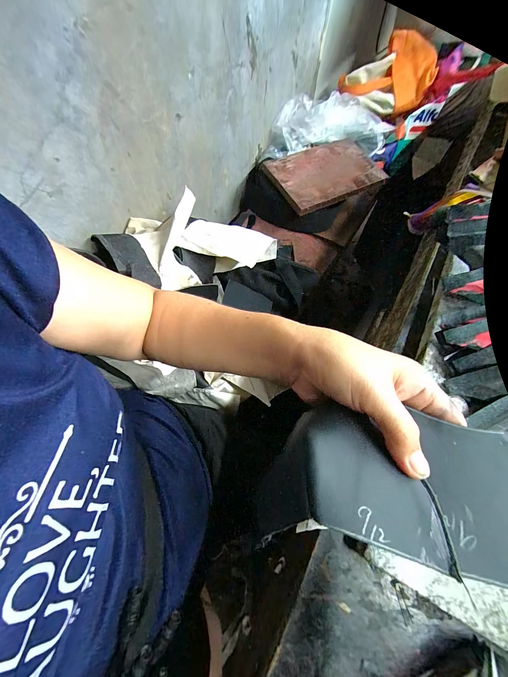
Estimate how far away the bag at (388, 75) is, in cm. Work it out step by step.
Opposite edges: (364, 104), (433, 45)
Real span ~ 25.1 cm
Span in pixels = sqrt((433 - 364)**2 + (104 - 45)**2) = 91 px
Focal length ~ 250 px
Distance = focal length * real span / span in pixels = 250 * 25.1 / 91 = 69.0 cm
